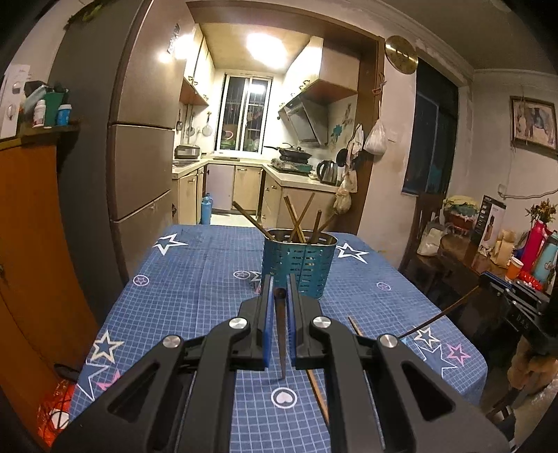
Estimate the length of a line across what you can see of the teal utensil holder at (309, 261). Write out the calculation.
Actual size ~ 14.8 cm
Edges: (263, 250), (330, 268)
Size in the image = sqrt((330 - 263)**2 + (268 - 250)**2) = 69 px
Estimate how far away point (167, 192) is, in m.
1.084
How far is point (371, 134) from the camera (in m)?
1.296
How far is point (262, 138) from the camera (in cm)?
336.3
